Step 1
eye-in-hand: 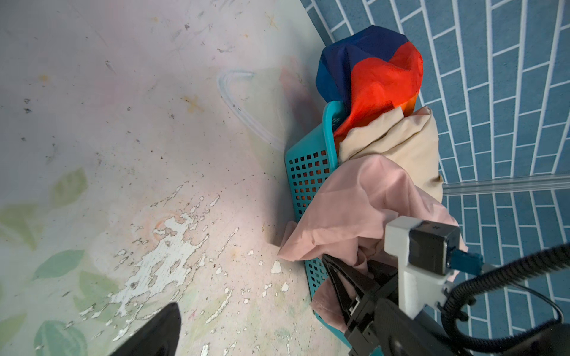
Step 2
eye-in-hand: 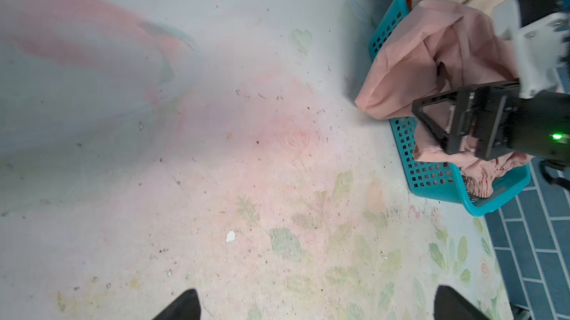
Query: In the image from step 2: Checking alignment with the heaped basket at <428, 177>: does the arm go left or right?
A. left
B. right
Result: B.
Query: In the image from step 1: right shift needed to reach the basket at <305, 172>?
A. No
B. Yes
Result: B.
